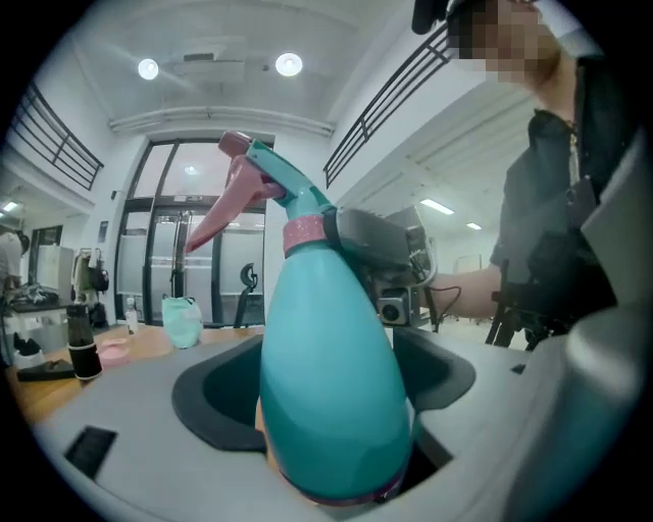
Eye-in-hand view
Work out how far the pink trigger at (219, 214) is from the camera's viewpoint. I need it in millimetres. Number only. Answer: 98
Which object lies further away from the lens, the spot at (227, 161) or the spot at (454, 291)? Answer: spot at (227, 161)
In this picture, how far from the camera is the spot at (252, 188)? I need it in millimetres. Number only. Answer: 107
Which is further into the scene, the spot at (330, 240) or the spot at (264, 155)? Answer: spot at (264, 155)
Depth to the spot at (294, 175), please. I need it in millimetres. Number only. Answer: 119
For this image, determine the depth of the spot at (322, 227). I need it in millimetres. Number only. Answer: 87
